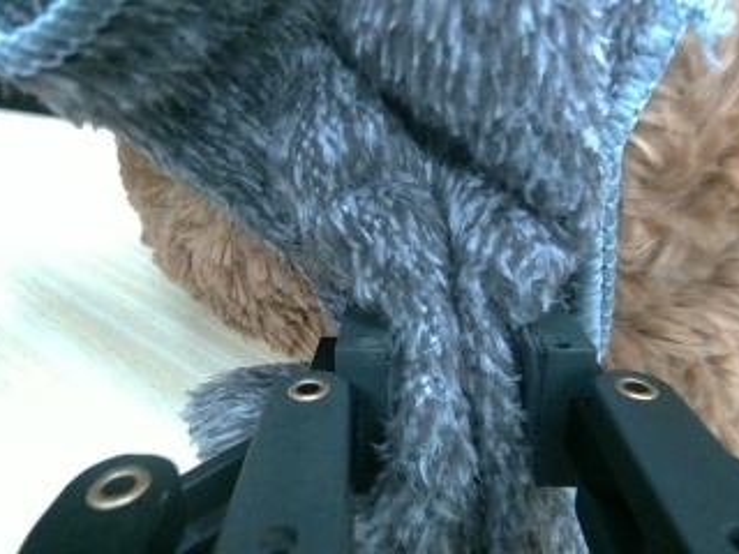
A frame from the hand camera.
The range from the camera to the point at (518, 326) is 8.1cm.
Measured in 3D, the distance from the point at (188, 111) to the point at (506, 130) is 5.5cm.
The picture puts the grey knitted garment located at (421, 208) at a depth of 8.4cm.
